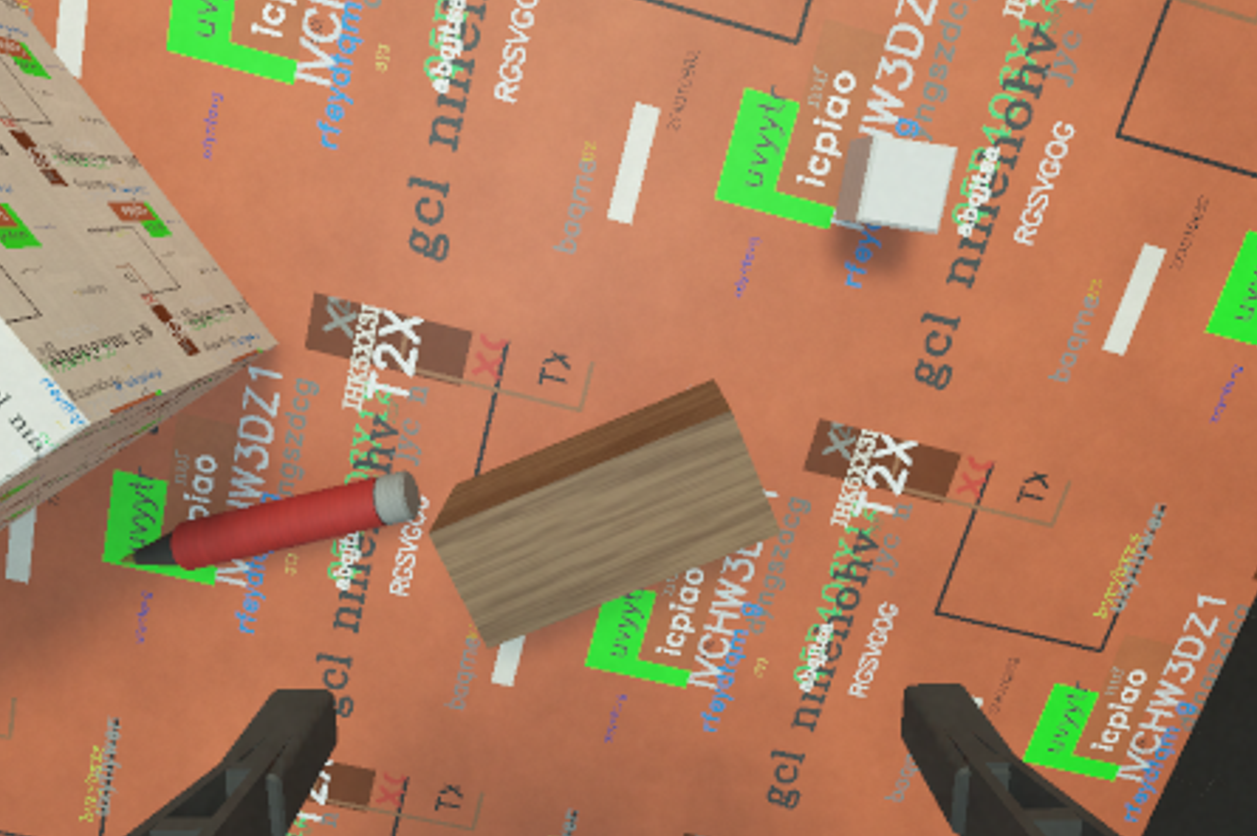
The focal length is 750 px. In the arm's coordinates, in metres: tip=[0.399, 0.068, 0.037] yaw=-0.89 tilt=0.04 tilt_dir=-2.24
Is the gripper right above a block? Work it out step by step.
Block: pixel (603, 515)
Spot straight below the gripper: (618, 513)
Gap right in the picture ≈ -0.005 m
Gap up in the picture ≈ -0.001 m
Picture right, in the arm's axes = (cos(yaw), sin(yaw)) = (cos(-0.89), sin(-0.89)) = (0.629, -0.777)
Picture up, in the arm's axes = (-sin(yaw), cos(yaw)) = (0.777, 0.629)
Move = gap right × picture right + gap up × picture up = -0.005 × (0.629, -0.777) + (-0.001) × (0.777, 0.629) = (-0.004, 0.003) m
Target = tip + move = (0.399, 0.068) + (-0.004, 0.003) = (0.395, 0.071) m
Length of the move = √((-0.004)² + 0.003²) = 0.005 m
Lined up (within 0.02 m)? 0.005 < 0.02, so yes
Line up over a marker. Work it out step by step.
Marker: pixel (283, 523)
Spot straight below the gripper: (618, 513)
Gap right in the picture ≈ -0.103 m
Gap up in the picture ≈ -0.012 m
Picture right, in the arm's axes = (cos(yaw), sin(yaw)) = (cos(-0.89), sin(-0.89)) = (0.629, -0.777)
Picture up, in the arm's axes = (-sin(yaw), cos(yaw)) = (0.777, 0.629)
Move = gap right × picture right + gap up × picture up = -0.103 × (0.629, -0.777) + (-0.012) × (0.777, 0.629) = (-0.074, 0.072) m
Target = tip + move = (0.399, 0.068) + (-0.074, 0.072) = (0.325, 0.140) m
Length of the move = √((-0.074)² + 0.072²) = 0.103 m
Lined up before the move (within 0.02 m)? 0.103 ≥ 0.02, so no
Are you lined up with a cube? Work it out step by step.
Cube: pixel (896, 184)
Spot straight below the gripper: (618, 513)
Gap right in the picture ≈ 0.077 m
Gap up in the picture ≈ 0.088 m
Picture right, in the arm's axes = (cos(yaw), sin(yaw)) = (cos(-0.89), sin(-0.89)) = (0.629, -0.777)
Picture up, in the arm's axes = (-sin(yaw), cos(yaw)) = (0.777, 0.629)
Move = gap right × picture right + gap up × picture up = 0.077 × (0.629, -0.777) + 0.088 × (0.777, 0.629) = (0.117, -0.004) m
Target = tip + move = (0.399, 0.068) + (0.117, -0.004) = (0.516, 0.064) m
Length of the move = √(0.117² + (-0.004)²) = 0.117 m
Lined up (within 0.02 m)? 0.117 ≥ 0.02, so no
